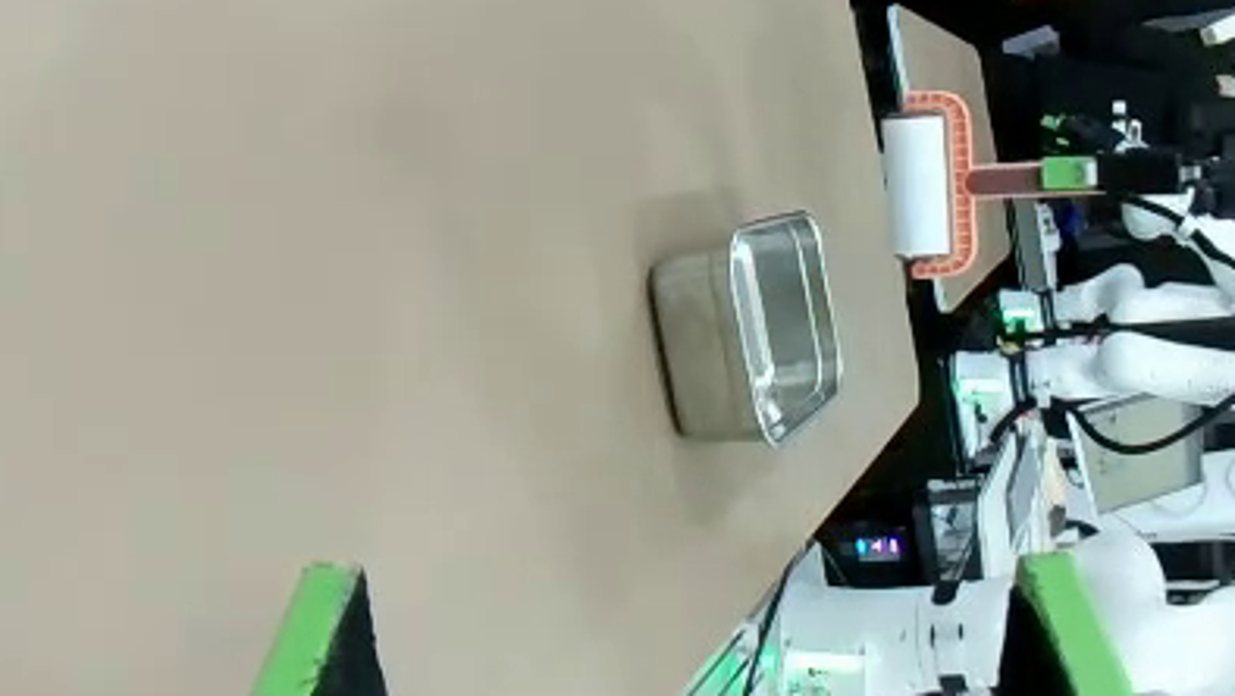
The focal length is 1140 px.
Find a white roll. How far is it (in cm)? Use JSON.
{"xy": [913, 142], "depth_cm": 79.7}
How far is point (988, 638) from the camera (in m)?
1.042
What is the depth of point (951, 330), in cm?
219.4
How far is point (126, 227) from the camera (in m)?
0.313
